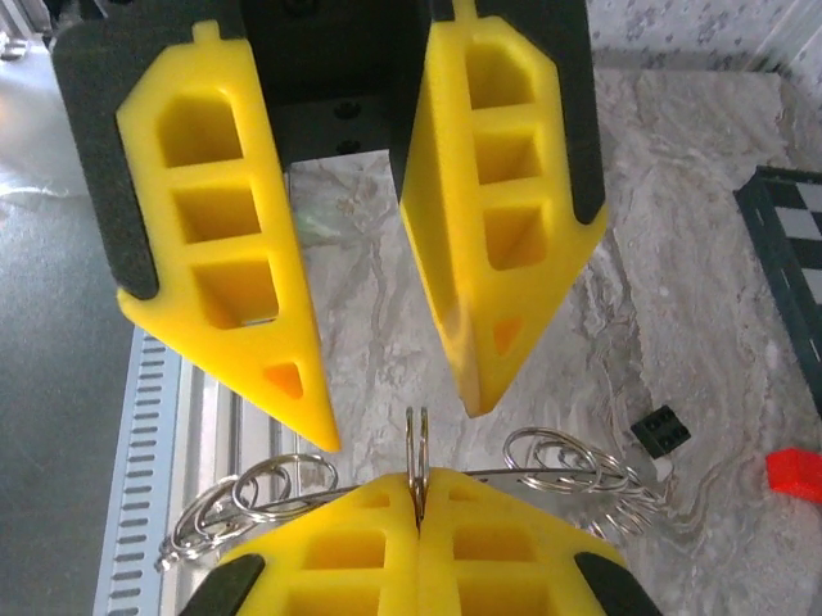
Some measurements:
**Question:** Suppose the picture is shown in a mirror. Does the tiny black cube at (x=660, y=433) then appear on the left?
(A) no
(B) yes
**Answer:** B

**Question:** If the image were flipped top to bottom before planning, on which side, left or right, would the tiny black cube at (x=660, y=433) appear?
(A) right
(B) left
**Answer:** A

